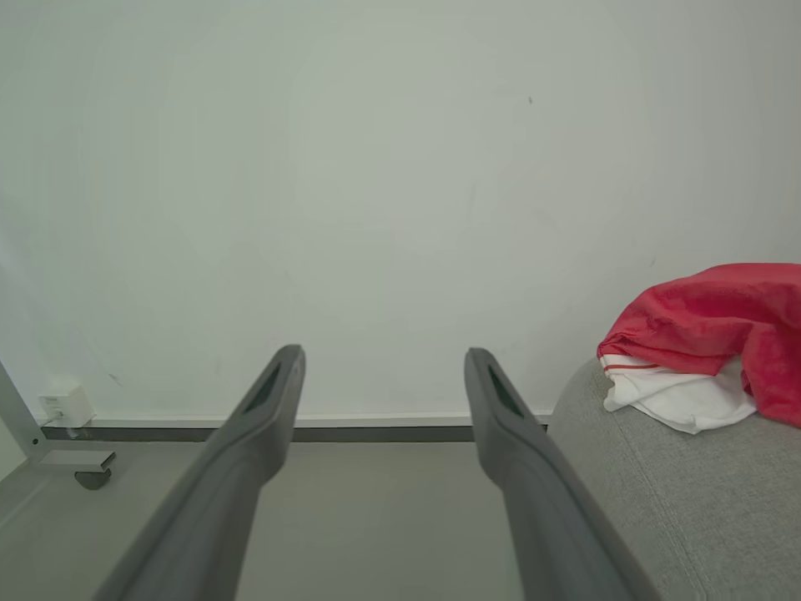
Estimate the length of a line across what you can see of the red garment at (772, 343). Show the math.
Actual size ≈ 10.6 cm
Opposite edges: (756, 400), (796, 264)
Size in pixels = √((796 - 756)² + (400 - 264)²) = 142 px
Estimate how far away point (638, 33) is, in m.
0.488
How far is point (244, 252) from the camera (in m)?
0.708
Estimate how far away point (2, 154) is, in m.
0.697
